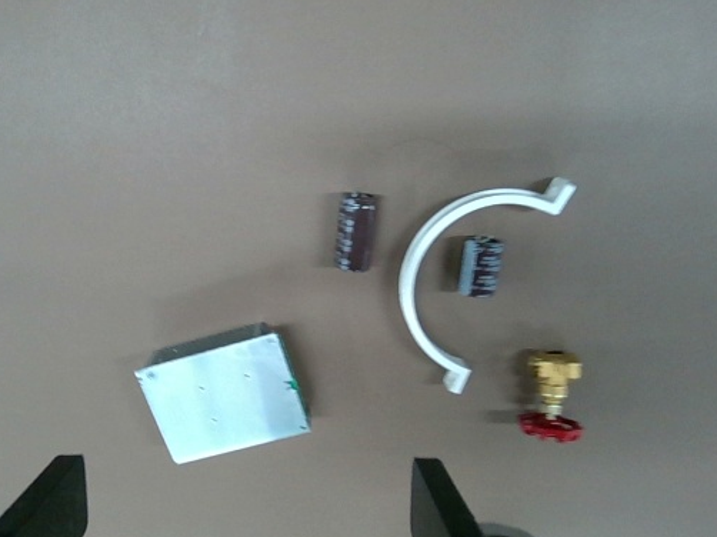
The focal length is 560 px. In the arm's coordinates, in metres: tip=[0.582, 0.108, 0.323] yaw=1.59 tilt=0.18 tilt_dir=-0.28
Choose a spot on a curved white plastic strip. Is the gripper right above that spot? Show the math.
Curved white plastic strip: pixel (553, 200)
Going straight down, the gripper lands at: (290, 253)
Offset right in the image ≈ 0.208 m
Offset up in the image ≈ 0.046 m
Image right, in the arm's axes = (cos(yaw), sin(yaw)) = (cos(1.59), sin(1.59)) = (-0.019, 1.000)
Image up, in the arm's axes = (-sin(yaw), cos(yaw)) = (-1.000, -0.019)
Move = offset right · image right + offset up · image up = 0.208 · (-0.019, 1.000) + 0.046 · (-1.000, -0.019) = (-0.050, 0.207) m
Goal = tip + move = (0.582, 0.108) + (-0.050, 0.207) = (0.532, 0.315) m
Distance to move = √((-0.050)² + 0.207²) = 0.213 m
Lined up (within 0.02 m)? 0.213 ≥ 0.02, so no
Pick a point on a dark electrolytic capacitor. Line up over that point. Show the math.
Dark electrolytic capacitor: pixel (356, 229)
Going straight down, the gripper lands at: (290, 253)
Offset right in the image ≈ 0.054 m
Offset up in the image ≈ 0.026 m
Image right, in the arm's axes = (cos(yaw), sin(yaw)) = (cos(1.59), sin(1.59)) = (-0.019, 1.000)
Image up, in the arm's axes = (-sin(yaw), cos(yaw)) = (-1.000, -0.019)
Move = offset right · image right + offset up · image up = 0.054 · (-0.019, 1.000) + 0.026 · (-1.000, -0.019) = (-0.027, 0.054) m
Goal = tip + move = (0.582, 0.108) + (-0.027, 0.054) = (0.555, 0.162) m
Distance to move = √((-0.027)² + 0.054²) = 0.060 m
Lined up before moving (within 0.02 m)? 0.060 ≥ 0.02, so no
